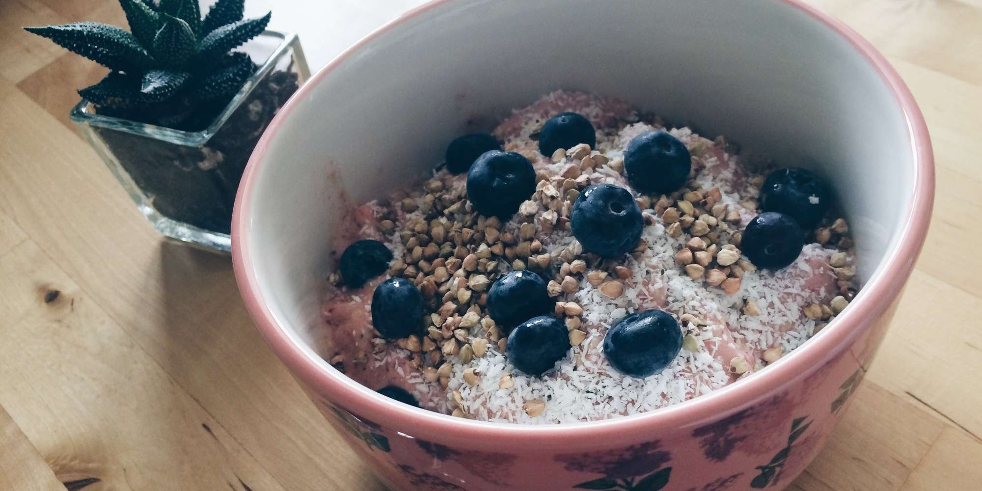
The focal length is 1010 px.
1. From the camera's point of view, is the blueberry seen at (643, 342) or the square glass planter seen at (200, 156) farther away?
The more distant is the square glass planter.
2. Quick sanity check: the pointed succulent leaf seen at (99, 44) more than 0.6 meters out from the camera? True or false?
false
